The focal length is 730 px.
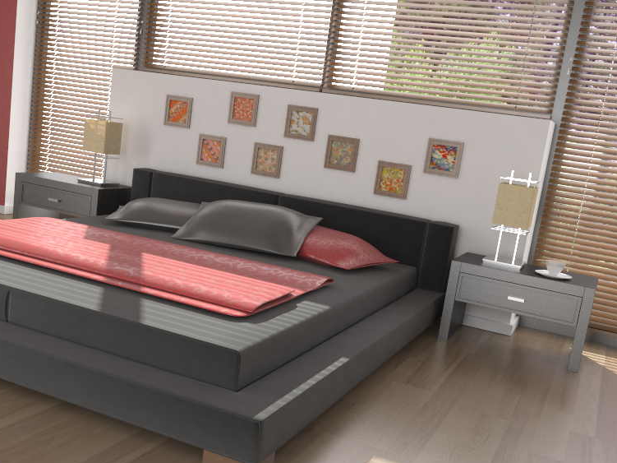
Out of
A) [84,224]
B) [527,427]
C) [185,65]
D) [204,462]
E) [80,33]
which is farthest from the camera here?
[80,33]

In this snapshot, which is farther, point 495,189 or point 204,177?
point 204,177

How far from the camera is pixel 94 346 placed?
2.38m

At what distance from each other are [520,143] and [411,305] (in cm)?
112

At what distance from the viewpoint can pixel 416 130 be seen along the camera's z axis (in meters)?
4.24

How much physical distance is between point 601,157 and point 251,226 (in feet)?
6.53

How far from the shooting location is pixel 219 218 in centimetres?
389

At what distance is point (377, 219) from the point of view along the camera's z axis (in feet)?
13.7

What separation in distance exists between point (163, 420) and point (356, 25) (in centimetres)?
320

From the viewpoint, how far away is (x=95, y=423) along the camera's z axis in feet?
7.36

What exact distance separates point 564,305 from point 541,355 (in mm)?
351

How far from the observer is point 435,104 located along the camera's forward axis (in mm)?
4450

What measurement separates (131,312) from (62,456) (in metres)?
0.56

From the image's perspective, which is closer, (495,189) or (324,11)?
(495,189)

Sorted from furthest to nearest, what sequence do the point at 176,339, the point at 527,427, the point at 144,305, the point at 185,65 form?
the point at 185,65
the point at 527,427
the point at 144,305
the point at 176,339

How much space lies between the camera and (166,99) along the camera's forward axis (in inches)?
192

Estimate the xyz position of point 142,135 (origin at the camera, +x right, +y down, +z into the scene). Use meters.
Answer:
(-1.13, -0.65, 4.98)

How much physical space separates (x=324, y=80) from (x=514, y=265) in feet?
5.80

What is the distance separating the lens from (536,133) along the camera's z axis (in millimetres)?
3986

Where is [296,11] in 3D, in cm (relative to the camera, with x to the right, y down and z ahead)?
(-8, -144, 483)

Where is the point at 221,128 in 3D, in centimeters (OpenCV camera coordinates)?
(-56, -66, 474)

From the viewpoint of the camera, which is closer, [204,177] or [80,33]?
[204,177]

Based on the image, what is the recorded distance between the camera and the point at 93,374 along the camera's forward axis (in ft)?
7.22
